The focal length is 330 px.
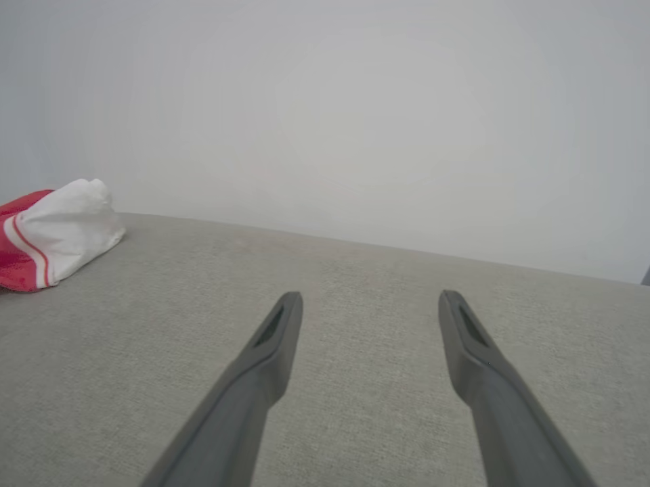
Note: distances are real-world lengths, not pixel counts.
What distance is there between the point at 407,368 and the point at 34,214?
1.394 ft

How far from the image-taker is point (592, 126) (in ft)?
1.418

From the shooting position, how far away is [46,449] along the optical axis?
23.2cm

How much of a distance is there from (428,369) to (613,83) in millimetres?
460

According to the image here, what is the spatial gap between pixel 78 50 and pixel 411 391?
825 millimetres

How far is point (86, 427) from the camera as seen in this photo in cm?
24.1

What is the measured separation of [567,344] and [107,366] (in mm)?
382

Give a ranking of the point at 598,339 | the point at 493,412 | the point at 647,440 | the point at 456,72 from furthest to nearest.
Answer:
1. the point at 456,72
2. the point at 598,339
3. the point at 647,440
4. the point at 493,412

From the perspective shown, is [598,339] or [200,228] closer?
[598,339]

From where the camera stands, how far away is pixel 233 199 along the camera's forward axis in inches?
27.85

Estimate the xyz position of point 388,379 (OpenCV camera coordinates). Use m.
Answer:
(0.048, 0.102, 0.249)

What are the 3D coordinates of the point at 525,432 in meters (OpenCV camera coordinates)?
(0.036, 0.035, 0.057)

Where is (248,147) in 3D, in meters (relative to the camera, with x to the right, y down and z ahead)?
(-0.138, -0.177, 0.637)

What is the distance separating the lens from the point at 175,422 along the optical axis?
23.7 centimetres

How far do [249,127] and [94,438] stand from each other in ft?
1.670

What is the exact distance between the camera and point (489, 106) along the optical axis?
18.44 inches

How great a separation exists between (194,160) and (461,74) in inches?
20.22

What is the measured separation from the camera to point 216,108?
62.2 centimetres

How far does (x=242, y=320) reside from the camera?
316mm

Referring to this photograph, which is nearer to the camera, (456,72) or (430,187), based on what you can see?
(456,72)

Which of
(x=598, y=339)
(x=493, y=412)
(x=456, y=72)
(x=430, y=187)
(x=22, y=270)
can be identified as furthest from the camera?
(x=430, y=187)

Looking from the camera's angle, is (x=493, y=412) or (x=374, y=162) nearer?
(x=493, y=412)

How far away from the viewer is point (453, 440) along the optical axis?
20.8 centimetres
